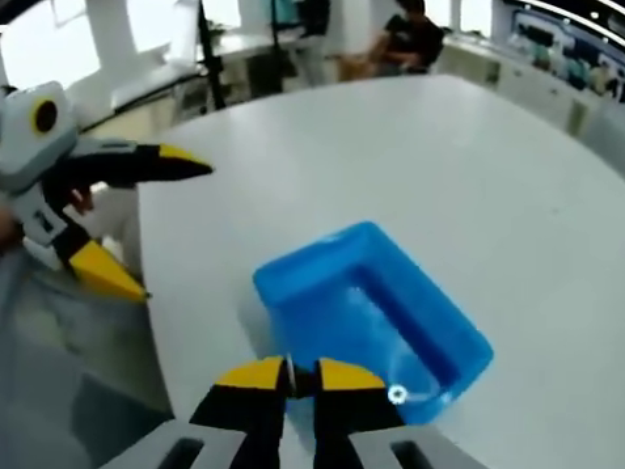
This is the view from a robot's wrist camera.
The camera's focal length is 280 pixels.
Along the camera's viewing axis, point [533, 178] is 15.8 in out.
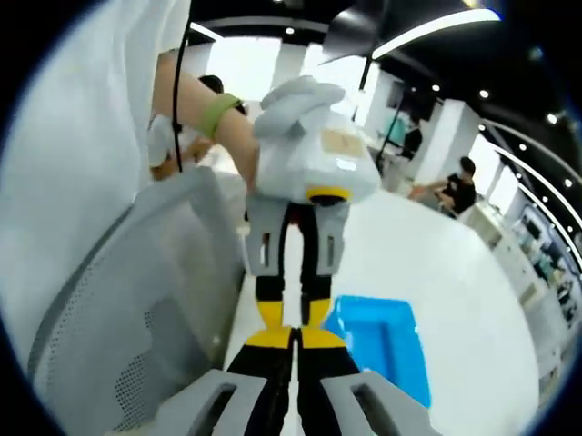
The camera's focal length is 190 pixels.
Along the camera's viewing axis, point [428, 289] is 13.3 in out.
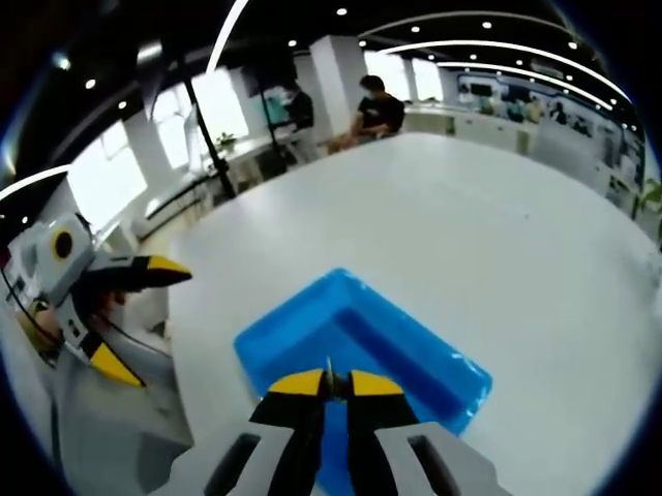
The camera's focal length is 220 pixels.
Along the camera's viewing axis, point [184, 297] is 12.3 in out.
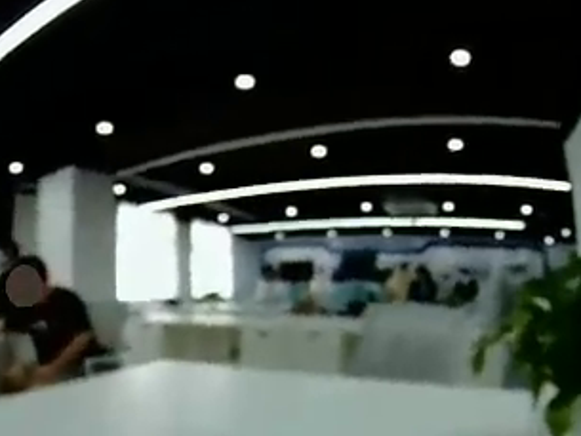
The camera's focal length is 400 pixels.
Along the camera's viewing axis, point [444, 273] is 192.9 in out.
